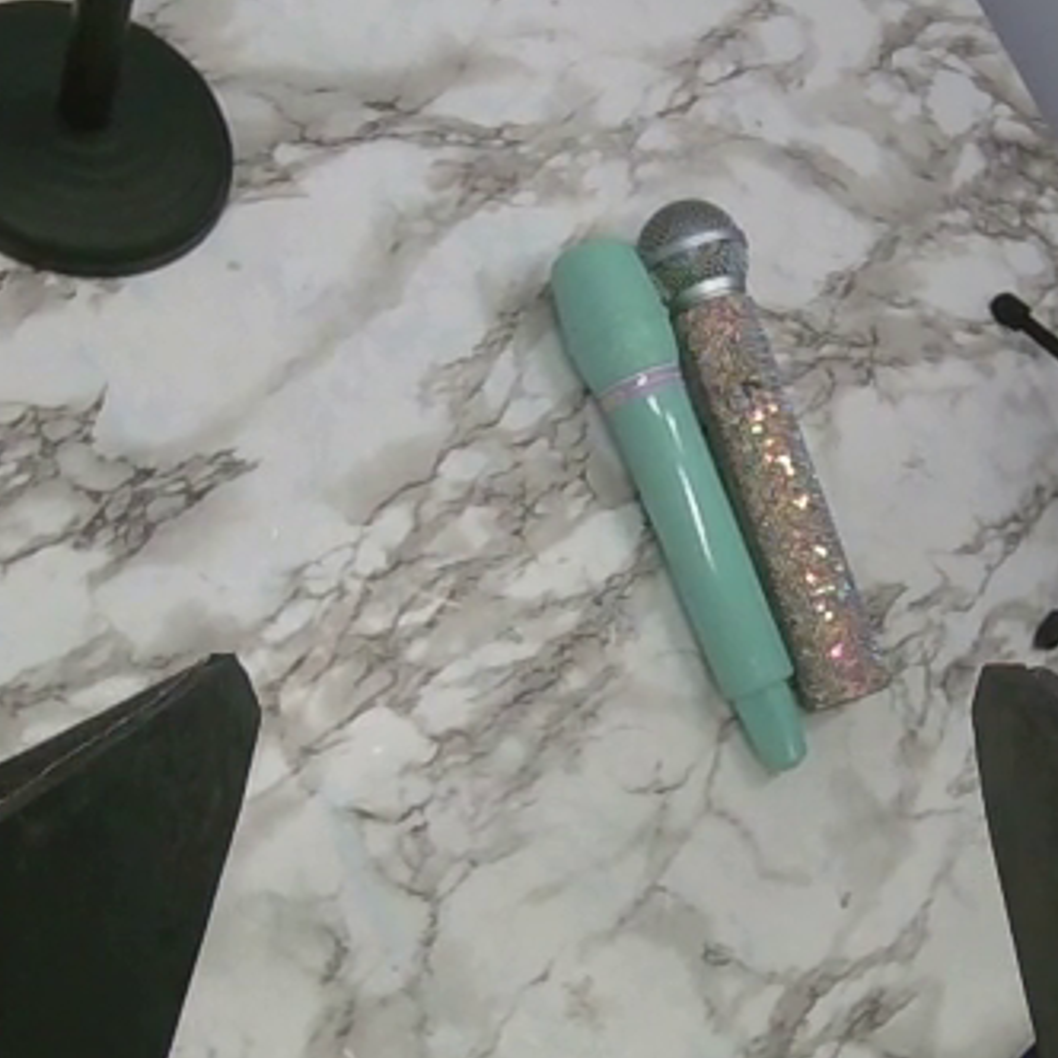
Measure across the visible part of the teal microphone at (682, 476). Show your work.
Real span ~ 23.2 cm
Endpoints: (579, 246), (805, 752)
Span in the image = sqrt((805 - 579)**2 + (752 - 246)**2) = 554 px
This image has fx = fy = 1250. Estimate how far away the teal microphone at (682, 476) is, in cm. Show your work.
Depth = focal length * real span / span in the image = 1250 * 23.2 / 554 = 52.3 cm
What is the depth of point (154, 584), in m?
0.434
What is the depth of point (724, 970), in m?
0.499
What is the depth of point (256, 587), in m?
0.451
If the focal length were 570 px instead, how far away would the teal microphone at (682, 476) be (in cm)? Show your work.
Depth = focal length * real span / span in the image = 570 * 23.2 / 554 = 23.9 cm
